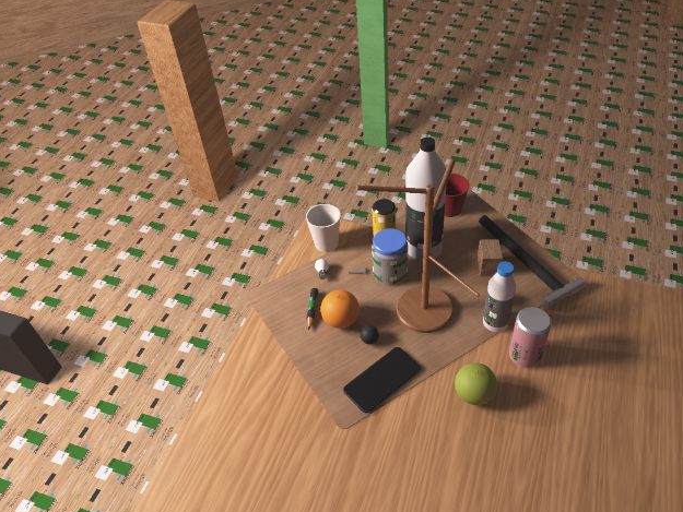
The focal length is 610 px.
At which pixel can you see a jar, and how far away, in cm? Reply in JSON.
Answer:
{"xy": [389, 257], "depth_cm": 132.7}

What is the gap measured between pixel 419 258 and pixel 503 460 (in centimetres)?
51.4

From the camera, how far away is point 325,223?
149.4 cm

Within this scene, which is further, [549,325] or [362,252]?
[362,252]

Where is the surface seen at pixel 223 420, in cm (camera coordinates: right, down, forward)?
(-22.7, 31.8, 119.4)

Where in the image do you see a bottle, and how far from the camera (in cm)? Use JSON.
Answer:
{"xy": [499, 298], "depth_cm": 120.7}

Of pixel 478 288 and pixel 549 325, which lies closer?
pixel 549 325

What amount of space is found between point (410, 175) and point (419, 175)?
0.076 feet

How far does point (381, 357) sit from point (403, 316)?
0.112 meters

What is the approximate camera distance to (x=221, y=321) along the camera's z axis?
2.321 m

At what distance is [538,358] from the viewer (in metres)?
1.200

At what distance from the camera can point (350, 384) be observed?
1.215m

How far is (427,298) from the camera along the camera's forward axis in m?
1.299

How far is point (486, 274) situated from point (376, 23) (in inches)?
60.69

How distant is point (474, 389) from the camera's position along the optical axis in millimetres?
1126

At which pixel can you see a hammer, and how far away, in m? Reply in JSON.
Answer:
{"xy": [536, 266], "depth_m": 1.372}

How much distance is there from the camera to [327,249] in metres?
1.475

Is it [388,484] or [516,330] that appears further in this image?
[516,330]

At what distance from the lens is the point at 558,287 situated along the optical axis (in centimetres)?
132.5

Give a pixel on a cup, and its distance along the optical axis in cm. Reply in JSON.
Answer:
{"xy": [325, 235], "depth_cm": 143.0}

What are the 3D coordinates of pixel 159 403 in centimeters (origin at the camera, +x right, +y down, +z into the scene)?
(-61.4, 49.7, 209.9)
